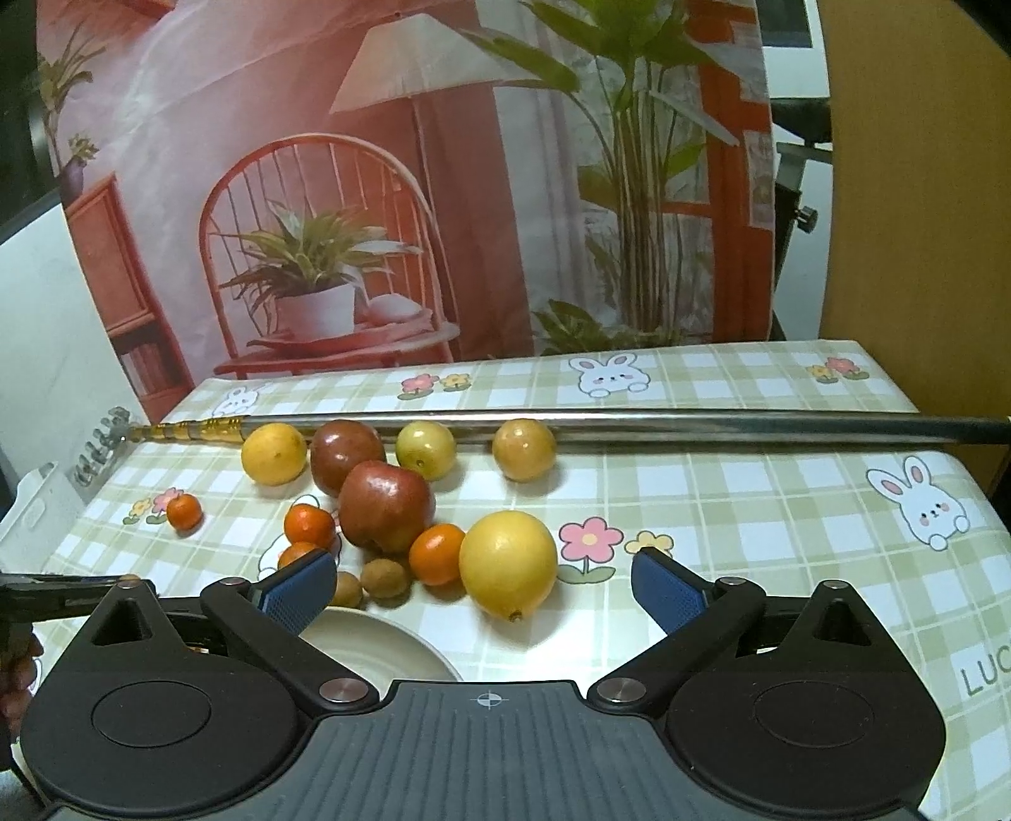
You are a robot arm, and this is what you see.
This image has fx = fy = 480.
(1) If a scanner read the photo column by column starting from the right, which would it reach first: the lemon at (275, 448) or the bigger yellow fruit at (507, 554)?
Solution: the bigger yellow fruit
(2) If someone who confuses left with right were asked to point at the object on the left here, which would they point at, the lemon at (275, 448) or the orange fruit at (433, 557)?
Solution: the orange fruit
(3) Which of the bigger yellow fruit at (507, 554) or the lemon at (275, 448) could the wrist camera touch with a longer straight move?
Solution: the lemon
